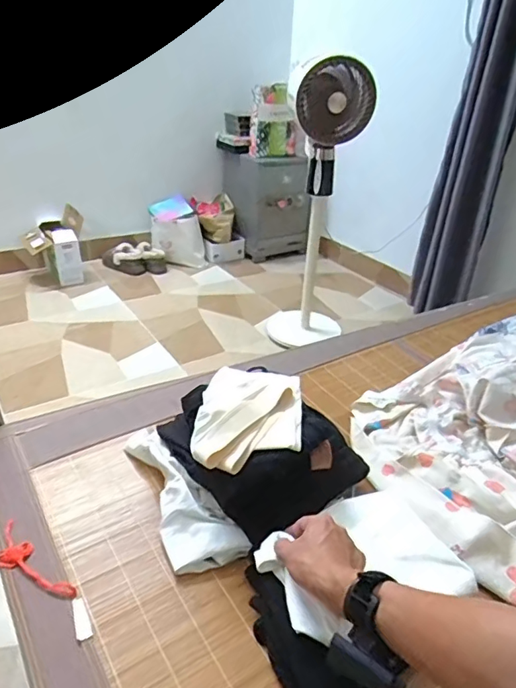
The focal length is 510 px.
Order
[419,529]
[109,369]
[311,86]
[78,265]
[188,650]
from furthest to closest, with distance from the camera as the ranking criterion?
[78,265] → [109,369] → [311,86] → [419,529] → [188,650]

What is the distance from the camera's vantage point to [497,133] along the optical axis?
1.784 metres

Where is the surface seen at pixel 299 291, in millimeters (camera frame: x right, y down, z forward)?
(180, -228, 2204)

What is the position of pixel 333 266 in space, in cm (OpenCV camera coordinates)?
(38.6, -39.3, 258.6)

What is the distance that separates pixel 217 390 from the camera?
76.1cm

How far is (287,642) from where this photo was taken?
1.891ft

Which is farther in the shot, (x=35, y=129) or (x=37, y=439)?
(x=35, y=129)

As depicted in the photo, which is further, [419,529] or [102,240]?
[102,240]

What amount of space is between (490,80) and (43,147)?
198.1cm

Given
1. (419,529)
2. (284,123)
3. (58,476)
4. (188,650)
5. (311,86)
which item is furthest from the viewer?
(284,123)

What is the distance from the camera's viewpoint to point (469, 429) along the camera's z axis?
90.6 centimetres

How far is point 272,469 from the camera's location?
26.65 inches

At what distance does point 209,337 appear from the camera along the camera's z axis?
2.080 meters

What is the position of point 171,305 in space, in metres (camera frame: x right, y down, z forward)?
(-0.385, -0.173, 2.264)

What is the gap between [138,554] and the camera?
26.58 inches

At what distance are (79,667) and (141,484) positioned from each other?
26.8 centimetres

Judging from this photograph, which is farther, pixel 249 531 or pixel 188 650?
pixel 249 531

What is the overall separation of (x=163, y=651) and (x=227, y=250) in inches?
88.99

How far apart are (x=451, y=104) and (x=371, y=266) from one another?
33.93 inches

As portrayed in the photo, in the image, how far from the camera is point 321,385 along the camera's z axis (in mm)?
1043

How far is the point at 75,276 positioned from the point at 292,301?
0.993 m

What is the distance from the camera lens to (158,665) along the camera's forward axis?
564 mm

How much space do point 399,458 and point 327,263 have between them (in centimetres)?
187.7
